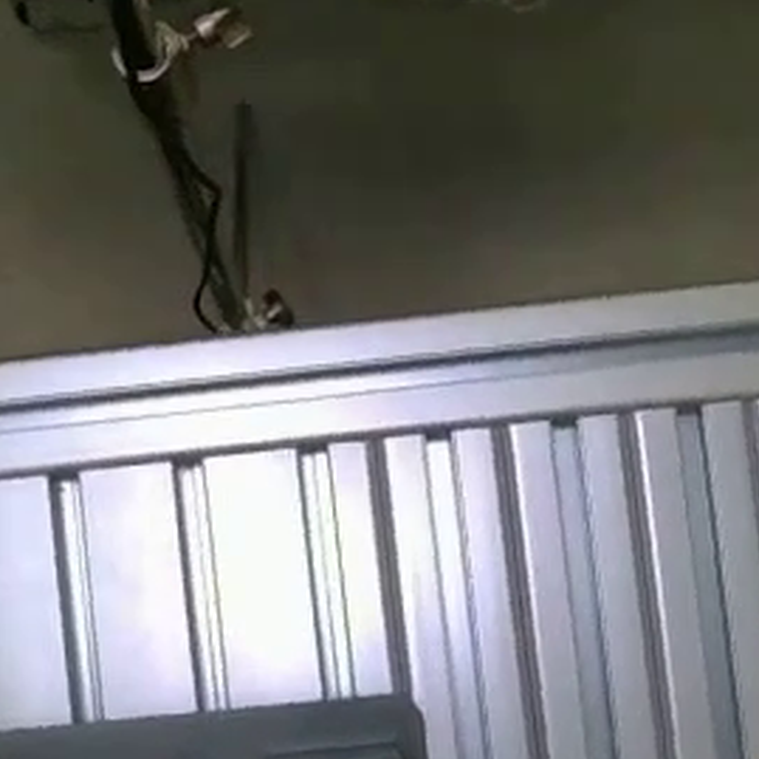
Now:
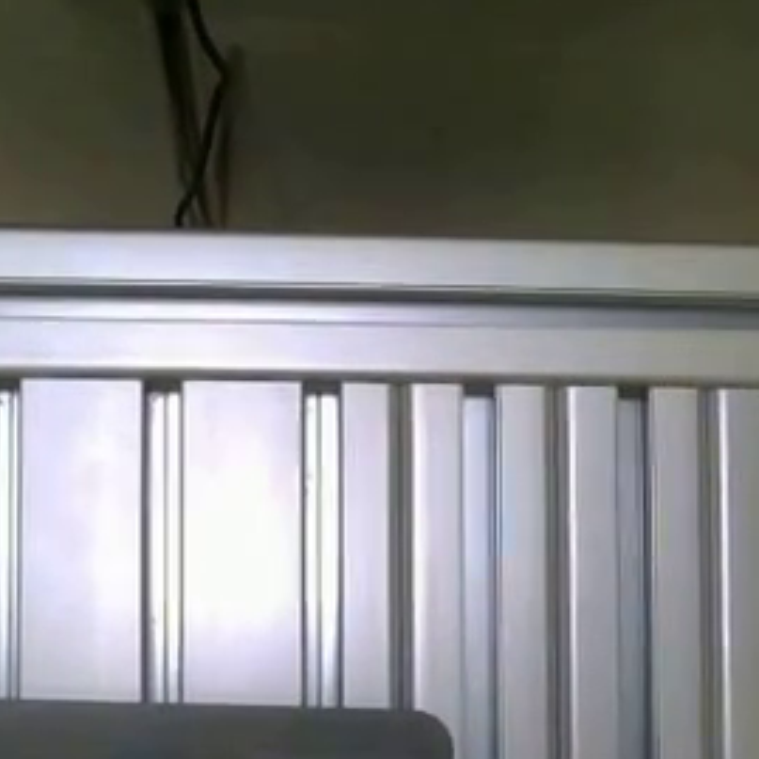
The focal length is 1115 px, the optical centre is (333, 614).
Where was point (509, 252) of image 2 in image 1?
[453, 323]
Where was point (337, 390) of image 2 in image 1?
[326, 450]
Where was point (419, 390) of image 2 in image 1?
[393, 442]
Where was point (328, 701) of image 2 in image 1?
[341, 700]
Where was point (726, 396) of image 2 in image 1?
[646, 419]
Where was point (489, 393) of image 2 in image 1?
[449, 439]
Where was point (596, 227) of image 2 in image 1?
[603, 233]
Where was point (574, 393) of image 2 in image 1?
[518, 431]
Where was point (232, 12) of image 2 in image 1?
[239, 76]
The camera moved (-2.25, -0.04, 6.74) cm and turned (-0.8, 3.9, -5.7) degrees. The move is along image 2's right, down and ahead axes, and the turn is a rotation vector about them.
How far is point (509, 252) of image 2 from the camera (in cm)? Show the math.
In image 1: (453, 323)
Lens distortion: small
Corrected for the turn = (453, 323) rotated by (0.8, -3.9, 5.7) degrees = (406, 318)
Shift in x = 406 - 509 = -103 px
Pixels from centre = 406 - 333 = 73 px
Depth = (focal length * move right - pixels from centre * move ahead) / shift = (1115 * (-2.25) - 73 * 6.74) / (-103) = (-2508.75 - 492.02) / (-103) = -3000.77 / (-103) = 29.1 cm
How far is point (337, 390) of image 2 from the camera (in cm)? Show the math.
In image 1: (326, 450)
Lens distortion: small
Corrected for the turn = (326, 450) rotated by (0.8, -3.9, 5.7) degrees = (267, 430)
Shift in x = 267 - 337 = -70 px
Pixels from centre = 267 - 333 = -66 px
Depth = (focal length * move right - pixels from centre * move ahead) / shift = (1115 * (-2.25) - (-66) * 6.74) / (-70) = (-2508.75 - (-444.84)) / (-70) = -2063.91 / (-70) = 29.5 cm
